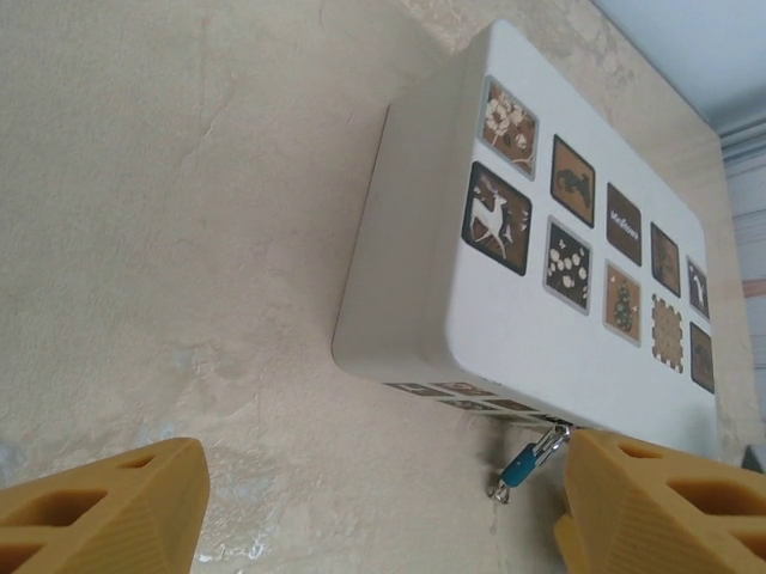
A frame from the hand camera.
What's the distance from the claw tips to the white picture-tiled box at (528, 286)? Roughly 12.8 cm
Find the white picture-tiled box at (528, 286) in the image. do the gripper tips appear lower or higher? Lower
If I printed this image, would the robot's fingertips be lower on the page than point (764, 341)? Yes
